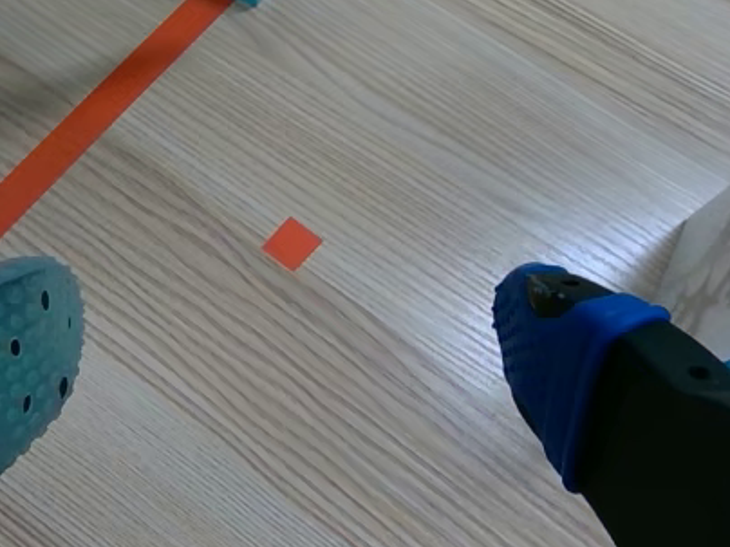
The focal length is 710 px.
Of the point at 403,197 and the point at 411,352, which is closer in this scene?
the point at 411,352

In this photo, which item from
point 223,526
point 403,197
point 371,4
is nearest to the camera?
point 223,526

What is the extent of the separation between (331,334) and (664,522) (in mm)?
227

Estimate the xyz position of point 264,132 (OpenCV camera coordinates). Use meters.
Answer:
(-0.048, -0.068, 0.339)

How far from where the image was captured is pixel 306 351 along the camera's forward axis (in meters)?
0.31

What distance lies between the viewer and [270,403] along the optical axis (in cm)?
29.8

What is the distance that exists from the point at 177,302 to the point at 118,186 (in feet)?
0.21

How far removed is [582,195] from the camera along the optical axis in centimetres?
34.0

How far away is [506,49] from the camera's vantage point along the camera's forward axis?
36.5 centimetres

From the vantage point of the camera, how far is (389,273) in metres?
0.32

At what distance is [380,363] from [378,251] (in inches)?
2.03

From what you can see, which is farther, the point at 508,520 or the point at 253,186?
the point at 253,186

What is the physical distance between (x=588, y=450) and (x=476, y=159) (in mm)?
250

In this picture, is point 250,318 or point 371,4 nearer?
point 250,318

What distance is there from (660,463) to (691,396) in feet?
0.04

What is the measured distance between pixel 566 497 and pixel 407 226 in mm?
136

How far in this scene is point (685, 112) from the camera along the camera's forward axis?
1.176 feet

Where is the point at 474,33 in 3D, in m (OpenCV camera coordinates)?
(0.057, -0.125, 0.366)

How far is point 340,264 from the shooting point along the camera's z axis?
320 mm

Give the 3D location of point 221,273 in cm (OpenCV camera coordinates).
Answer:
(-6.4, 0.0, 31.5)

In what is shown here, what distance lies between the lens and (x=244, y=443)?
292 millimetres

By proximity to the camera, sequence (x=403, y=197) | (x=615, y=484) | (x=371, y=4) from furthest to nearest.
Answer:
(x=371, y=4), (x=403, y=197), (x=615, y=484)

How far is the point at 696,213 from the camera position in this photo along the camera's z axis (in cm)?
32.6
